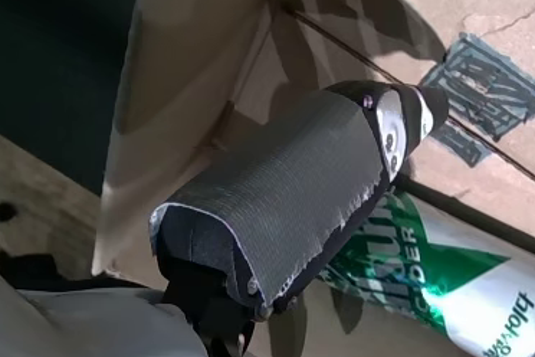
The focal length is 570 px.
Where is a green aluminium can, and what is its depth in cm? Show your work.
Pixel: (416, 261)
Edge pixels: (429, 324), (477, 229)
Apparent size = √((477 − 429)² + (324 − 229)²) = 106 px
Physical size ≈ 4.4 cm
Distance from the camera = focal length × physical size ÷ apparent size = 570 × 4.4 ÷ 106 = 23.7 cm
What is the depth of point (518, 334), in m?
0.229
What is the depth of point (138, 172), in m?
0.191
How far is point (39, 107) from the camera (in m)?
0.304
